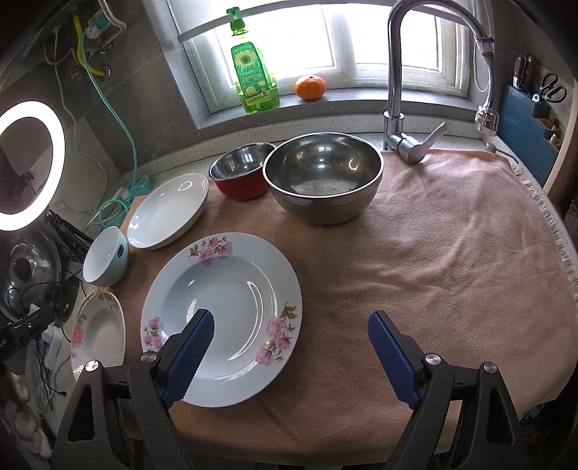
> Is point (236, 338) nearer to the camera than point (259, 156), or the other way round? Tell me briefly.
Point (236, 338) is closest.
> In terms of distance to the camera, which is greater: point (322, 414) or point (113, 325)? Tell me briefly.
The more distant is point (113, 325).
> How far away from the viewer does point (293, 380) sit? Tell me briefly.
18.6 cm.
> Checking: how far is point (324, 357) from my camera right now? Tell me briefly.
Its depth is about 19.4 cm.
